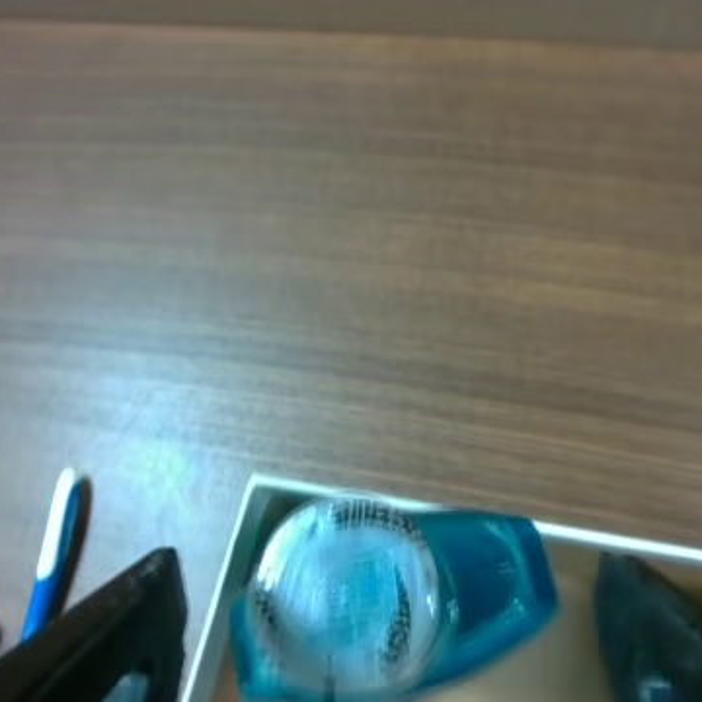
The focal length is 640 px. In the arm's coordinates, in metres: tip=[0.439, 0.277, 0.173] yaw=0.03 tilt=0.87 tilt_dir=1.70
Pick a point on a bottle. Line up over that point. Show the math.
Bottle: at (394, 593)
Going straight down, the gripper lands at: (408, 585)
Gap right in the image: about -0.002 m
Gap up in the image: about -0.001 m
Image right, in the arm's axes = (cos(yaw), sin(yaw)) = (cos(0.03), sin(0.03)) = (1.000, 0.030)
Image up, in the arm's axes = (-sin(yaw), cos(yaw)) = (-0.030, 1.000)
Move = gap right * image right + gap up * image up = -0.002 * (1.000, 0.030) + (-0.001) * (-0.030, 1.000) = (-0.002, -0.001) m
New position = tip + move = (0.439, 0.277) + (-0.002, -0.001) = (0.437, 0.276) m
Distance to move = sqrt((-0.002)^2 + (-0.001)^2) = 0.002 m
Already lined up (within 0.02 m)? 0.002 < 0.02, so yes
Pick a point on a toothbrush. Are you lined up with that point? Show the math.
Toothbrush: at (63, 546)
Going straight down, the gripper lands at: (408, 585)
Gap right in the image: about -0.178 m
Gap up in the image: about 0.030 m
Image right, in the arm's axes = (cos(yaw), sin(yaw)) = (cos(0.03), sin(0.03)) = (1.000, 0.030)
Image up, in the arm's axes = (-sin(yaw), cos(yaw)) = (-0.030, 1.000)
Move = gap right * image right + gap up * image up = -0.178 * (1.000, 0.030) + 0.030 * (-0.030, 1.000) = (-0.179, 0.025) m
New position = tip + move = (0.439, 0.277) + (-0.179, 0.025) = (0.260, 0.302) m
Distance to move = sqrt((-0.179)^2 + 0.025^2) = 0.181 m
Lined up (within 0.02 m)? 0.181 >= 0.02, so no
